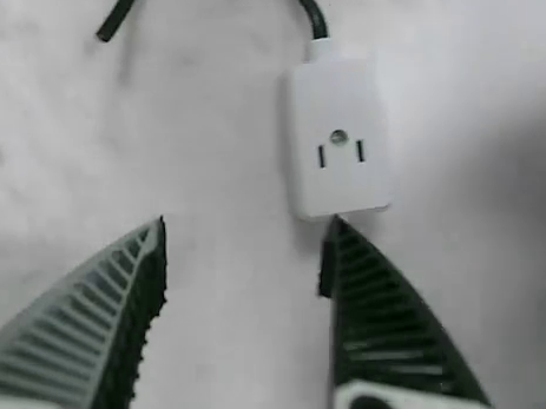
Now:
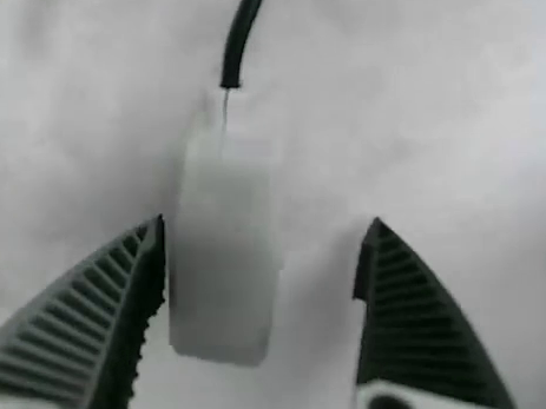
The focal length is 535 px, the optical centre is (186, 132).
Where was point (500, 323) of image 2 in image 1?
[451, 252]
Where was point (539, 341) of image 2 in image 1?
[494, 269]
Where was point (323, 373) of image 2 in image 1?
[321, 320]
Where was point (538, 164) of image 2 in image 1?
[419, 100]
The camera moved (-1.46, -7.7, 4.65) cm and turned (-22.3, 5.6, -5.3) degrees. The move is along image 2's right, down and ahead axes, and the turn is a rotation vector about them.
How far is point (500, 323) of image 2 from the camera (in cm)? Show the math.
Match in image 1: (451, 252)
Lens distortion: small
Corrected for the turn = (451, 252) rotated by (22.3, -5.6, 5.3) degrees = (382, 61)
Disparity in y = 61 - 323 = -262 px
Pixels from centre = 61 - 132 = -71 px
Depth = (focal length * move down - pixels from centre * move ahead) / disparity = (535 * (-7.7) - (-71) * 4.65) / (-262) = (-4119.5 - (-330.15)) / (-262) = -3789.35 / (-262) = 14.5 cm
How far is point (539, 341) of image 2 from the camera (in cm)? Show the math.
Match in image 1: (494, 269)
Lens distortion: small
Corrected for the turn = (494, 269) rotated by (22.3, -5.6, 5.3) degrees = (416, 80)
Disparity in y = 80 - 341 = -261 px
Pixels from centre = 80 - 132 = -52 px
Depth = (focal length * move down - pixels from centre * move ahead) / disparity = (535 * (-7.7) - (-52) * 4.65) / (-261) = (-4119.5 - (-241.8)) / (-261) = -3877.7 / (-261) = 14.9 cm
